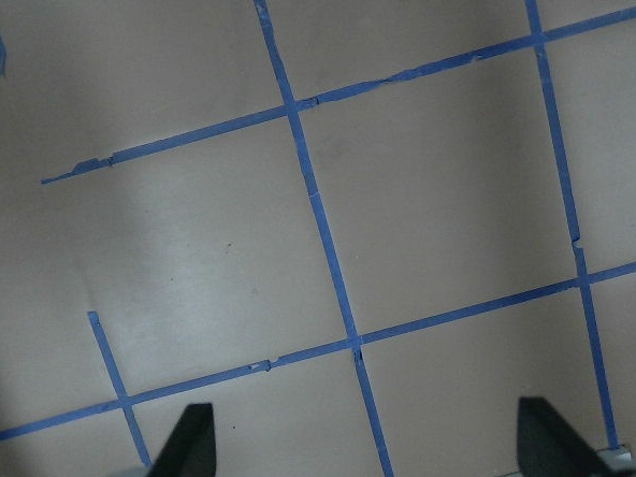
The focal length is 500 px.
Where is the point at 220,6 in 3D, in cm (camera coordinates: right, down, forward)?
(-8.9, -21.2, 45.4)

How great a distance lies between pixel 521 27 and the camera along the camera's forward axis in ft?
1.50

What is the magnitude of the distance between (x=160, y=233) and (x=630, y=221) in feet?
1.53

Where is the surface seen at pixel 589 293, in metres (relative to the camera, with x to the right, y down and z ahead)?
(0.278, 0.057, 0.507)

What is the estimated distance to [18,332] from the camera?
0.52 meters

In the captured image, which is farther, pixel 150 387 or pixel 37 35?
pixel 150 387

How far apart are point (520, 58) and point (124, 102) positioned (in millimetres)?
375

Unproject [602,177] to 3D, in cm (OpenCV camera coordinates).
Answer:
(27.9, -6.0, 48.5)

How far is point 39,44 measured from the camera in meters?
0.46

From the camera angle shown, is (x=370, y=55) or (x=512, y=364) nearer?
(x=370, y=55)

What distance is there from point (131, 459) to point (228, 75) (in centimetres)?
41.3

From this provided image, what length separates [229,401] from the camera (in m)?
0.53

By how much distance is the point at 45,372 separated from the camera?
52.3 centimetres

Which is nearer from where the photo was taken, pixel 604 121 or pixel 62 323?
pixel 604 121

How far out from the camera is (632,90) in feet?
1.54

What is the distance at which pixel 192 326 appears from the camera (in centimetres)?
51.3

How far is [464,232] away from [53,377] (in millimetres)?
449

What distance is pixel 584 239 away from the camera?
1.630 ft

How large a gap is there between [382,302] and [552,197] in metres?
0.20

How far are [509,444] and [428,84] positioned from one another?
0.39 meters

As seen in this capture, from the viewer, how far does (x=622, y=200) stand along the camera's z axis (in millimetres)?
489
